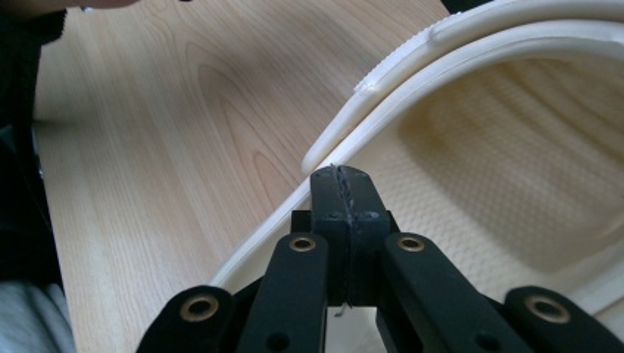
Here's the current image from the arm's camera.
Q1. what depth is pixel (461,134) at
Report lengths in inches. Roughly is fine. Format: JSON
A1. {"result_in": 7}

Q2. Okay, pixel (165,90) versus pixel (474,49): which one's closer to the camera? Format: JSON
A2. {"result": "pixel (474,49)"}

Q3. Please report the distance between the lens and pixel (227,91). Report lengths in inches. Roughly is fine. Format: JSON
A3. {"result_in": 8}

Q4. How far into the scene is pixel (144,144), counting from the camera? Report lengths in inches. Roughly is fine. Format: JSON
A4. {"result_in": 8}

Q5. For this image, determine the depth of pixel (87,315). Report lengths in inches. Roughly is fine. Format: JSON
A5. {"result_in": 6}

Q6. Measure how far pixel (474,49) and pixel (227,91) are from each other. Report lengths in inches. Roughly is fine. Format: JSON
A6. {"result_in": 6}

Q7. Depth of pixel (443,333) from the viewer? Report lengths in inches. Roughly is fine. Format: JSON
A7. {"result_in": 2}

